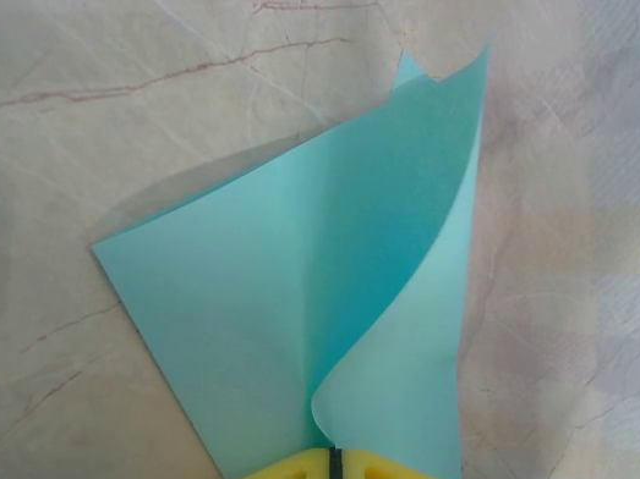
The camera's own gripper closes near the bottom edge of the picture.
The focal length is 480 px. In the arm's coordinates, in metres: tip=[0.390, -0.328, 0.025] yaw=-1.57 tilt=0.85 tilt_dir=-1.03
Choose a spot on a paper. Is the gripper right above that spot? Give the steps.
Paper: pixel (316, 304)
Going straight down, the gripper lands at: (322, 470)
Gap right in the image: about -0.003 m
Gap up in the image: about 0.033 m
Image right, in the arm's axes = (cos(yaw), sin(yaw)) = (cos(-1.57), sin(-1.57)) = (0.001, -1.000)
Image up, in the arm's axes = (-sin(yaw), cos(yaw)) = (1.000, 0.001)
Move = gap right * image right + gap up * image up = -0.003 * (0.001, -1.000) + 0.033 * (1.000, 0.001) = (0.033, 0.003) m
New position = tip + move = (0.390, -0.328) + (0.033, 0.003) = (0.423, -0.325) m
Distance to move = sqrt(0.033^2 + 0.003^2) = 0.033 m
Lined up (within 0.02 m)? 0.033 >= 0.02, so no
